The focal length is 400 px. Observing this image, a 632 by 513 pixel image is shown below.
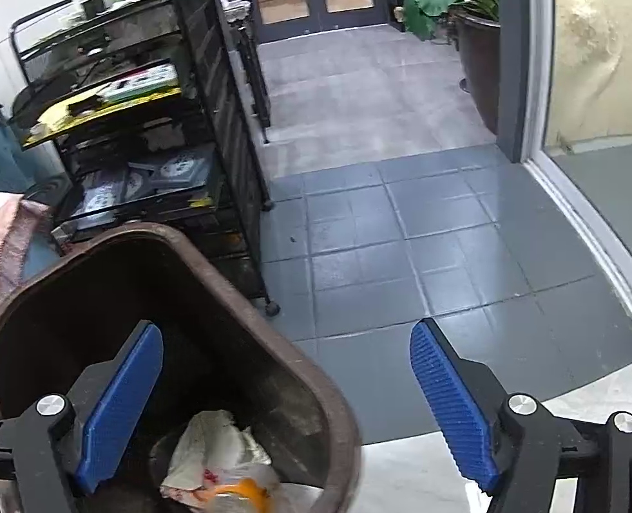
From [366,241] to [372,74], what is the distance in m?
1.836

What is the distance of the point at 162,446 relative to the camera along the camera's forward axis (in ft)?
1.542

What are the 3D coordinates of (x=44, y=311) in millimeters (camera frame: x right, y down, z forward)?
(-244, 55, 297)

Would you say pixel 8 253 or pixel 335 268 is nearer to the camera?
pixel 8 253

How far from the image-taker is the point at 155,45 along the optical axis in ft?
1.898

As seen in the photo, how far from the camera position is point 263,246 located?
1287 millimetres

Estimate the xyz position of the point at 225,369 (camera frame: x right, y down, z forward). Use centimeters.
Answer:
(-10.0, 12.9, 43.0)

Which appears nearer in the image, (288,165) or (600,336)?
(600,336)

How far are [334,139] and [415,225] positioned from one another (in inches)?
35.23

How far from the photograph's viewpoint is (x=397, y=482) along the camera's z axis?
0.681 metres

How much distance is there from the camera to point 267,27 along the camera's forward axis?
370.4 centimetres

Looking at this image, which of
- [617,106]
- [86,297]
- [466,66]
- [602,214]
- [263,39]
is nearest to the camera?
[86,297]

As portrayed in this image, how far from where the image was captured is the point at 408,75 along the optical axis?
247.7cm

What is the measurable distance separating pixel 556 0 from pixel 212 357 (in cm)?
133.5

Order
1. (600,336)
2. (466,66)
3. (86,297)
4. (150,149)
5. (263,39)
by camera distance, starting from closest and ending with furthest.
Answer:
(86,297) → (150,149) → (600,336) → (466,66) → (263,39)

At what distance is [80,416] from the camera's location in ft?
0.224

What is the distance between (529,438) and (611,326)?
42.12 inches

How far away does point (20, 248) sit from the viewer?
1.288 ft

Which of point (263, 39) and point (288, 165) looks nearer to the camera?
point (288, 165)

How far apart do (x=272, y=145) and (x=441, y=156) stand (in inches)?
36.19

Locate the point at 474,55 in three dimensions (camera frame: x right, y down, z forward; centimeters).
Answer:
(73.4, -88.9, 152.5)

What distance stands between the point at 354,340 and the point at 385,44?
9.751ft

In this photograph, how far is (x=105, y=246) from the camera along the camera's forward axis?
31.9 cm
